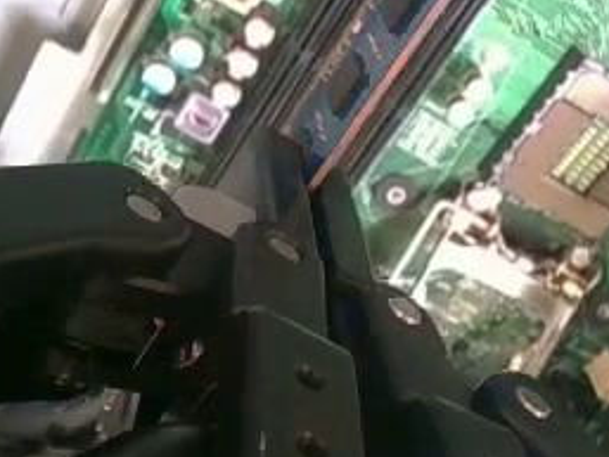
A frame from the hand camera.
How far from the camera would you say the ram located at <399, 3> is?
22.5 cm
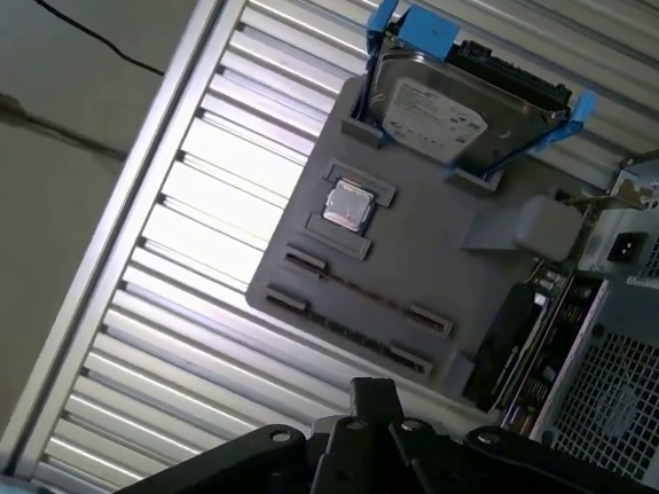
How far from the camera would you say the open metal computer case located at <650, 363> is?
24.8 cm
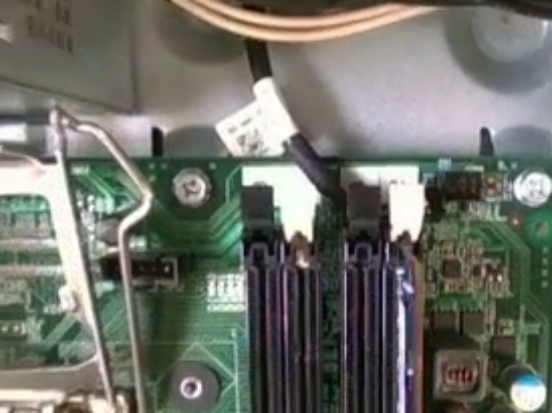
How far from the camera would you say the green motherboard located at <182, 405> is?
17.3 cm
